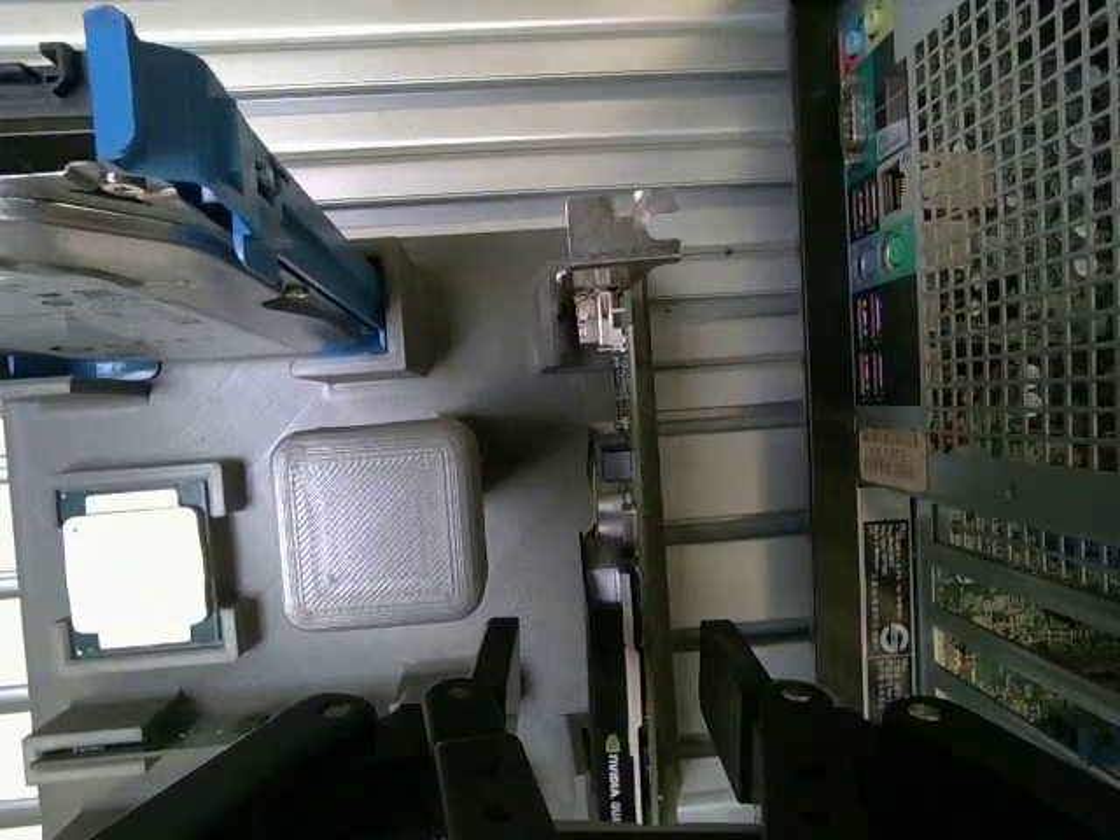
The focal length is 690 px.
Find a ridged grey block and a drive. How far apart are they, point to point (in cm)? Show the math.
Ridged grey block: pixel (375, 522), depth ≈ 9.5 cm
Drive: pixel (175, 230), depth ≈ 9.9 cm
Offset across the image ≈ 5.2 cm
Depth offset = 9.9 - 9.5 = 0.4 cm
Total distance = sqrt(offset across the image^2 + depth offset^2) = sqrt(5.2^2 + 0.4^2) = 5.2 cm
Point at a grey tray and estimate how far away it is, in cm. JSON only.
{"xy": [501, 350], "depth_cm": 23.6}
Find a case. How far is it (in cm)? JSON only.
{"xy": [1015, 263], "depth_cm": 15.4}
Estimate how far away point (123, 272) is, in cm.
11.3
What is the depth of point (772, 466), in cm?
24.7
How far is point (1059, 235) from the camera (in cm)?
14.0
